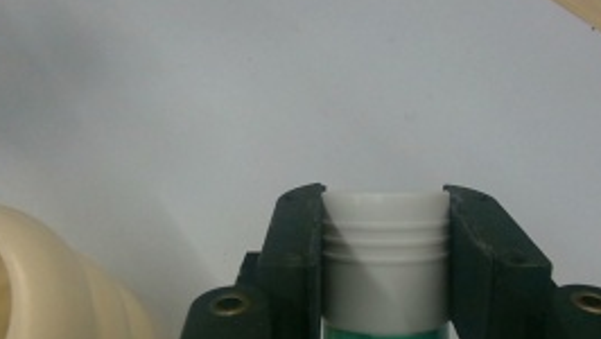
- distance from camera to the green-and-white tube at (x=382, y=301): 9 cm
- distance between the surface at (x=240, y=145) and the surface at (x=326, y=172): 5 cm
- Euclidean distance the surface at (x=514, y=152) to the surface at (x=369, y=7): 15 cm
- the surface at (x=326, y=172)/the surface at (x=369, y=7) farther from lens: The surface at (x=369, y=7)
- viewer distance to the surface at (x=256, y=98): 31 cm
